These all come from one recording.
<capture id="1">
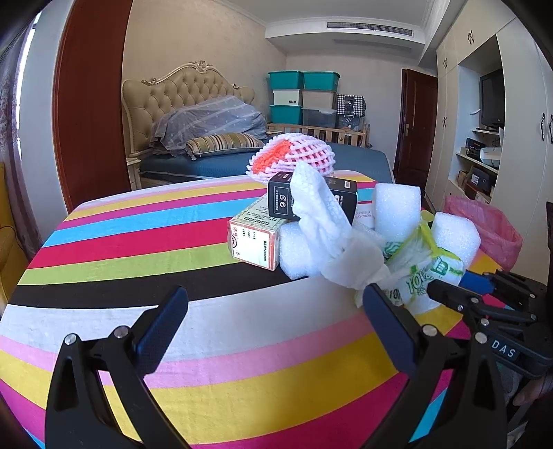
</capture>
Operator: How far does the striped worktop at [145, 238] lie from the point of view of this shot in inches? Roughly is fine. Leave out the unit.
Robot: 10
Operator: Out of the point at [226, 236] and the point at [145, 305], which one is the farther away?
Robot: point at [226, 236]
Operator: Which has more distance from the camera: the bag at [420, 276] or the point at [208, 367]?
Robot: bag at [420, 276]
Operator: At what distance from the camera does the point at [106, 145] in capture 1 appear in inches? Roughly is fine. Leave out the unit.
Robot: 20
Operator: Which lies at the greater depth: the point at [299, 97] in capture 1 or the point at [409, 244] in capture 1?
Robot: point at [299, 97] in capture 1
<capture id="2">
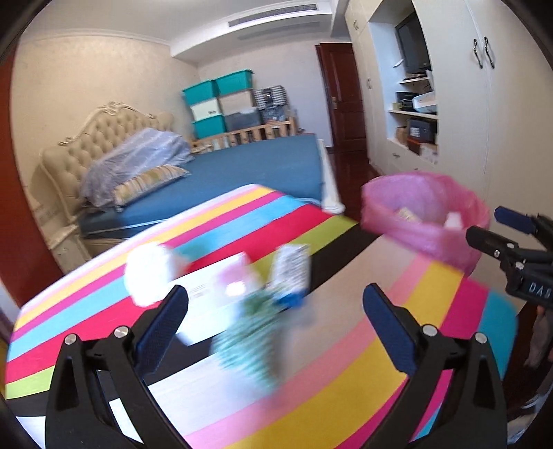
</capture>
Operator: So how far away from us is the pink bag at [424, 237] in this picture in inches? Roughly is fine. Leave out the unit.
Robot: 8
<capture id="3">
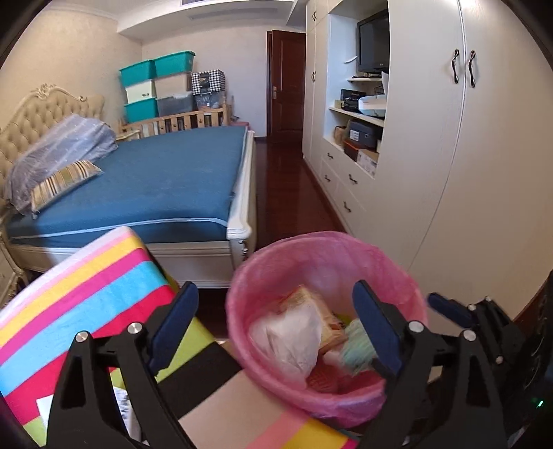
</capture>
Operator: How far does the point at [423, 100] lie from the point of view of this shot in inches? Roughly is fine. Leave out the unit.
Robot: 21
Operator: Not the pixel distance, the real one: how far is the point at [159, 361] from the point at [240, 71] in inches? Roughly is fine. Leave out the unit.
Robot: 157
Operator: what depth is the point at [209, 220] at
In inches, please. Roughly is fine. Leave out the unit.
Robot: 28
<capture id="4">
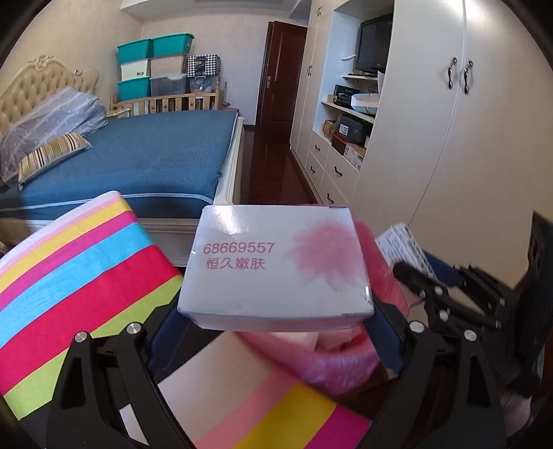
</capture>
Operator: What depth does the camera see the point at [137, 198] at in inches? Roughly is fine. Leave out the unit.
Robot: 26
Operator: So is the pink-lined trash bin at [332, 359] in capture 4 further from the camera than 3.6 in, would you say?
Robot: Yep.
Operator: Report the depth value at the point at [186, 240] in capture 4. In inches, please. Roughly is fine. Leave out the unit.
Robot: 31
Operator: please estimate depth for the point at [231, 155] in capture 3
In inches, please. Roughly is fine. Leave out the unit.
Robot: 44
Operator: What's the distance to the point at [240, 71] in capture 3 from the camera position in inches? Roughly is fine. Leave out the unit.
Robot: 115
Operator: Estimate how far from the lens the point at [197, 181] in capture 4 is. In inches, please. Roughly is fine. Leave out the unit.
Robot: 27
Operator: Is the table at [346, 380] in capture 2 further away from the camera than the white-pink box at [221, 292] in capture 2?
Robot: Nope.
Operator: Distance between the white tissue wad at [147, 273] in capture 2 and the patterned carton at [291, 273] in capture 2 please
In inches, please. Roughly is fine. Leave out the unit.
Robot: 6
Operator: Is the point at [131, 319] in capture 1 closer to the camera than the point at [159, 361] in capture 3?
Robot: Nope.
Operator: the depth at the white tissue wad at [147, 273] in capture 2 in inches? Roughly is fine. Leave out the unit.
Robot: 8
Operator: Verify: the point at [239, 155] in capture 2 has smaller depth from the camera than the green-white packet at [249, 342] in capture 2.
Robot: Nope.
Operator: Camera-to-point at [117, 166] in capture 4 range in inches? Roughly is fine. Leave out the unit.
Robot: 27
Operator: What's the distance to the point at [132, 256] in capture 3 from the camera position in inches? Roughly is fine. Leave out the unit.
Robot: 11
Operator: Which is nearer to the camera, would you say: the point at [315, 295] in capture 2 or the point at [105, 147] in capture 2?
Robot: point at [315, 295] in capture 2
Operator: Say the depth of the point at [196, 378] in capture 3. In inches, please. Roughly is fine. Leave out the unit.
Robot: 6
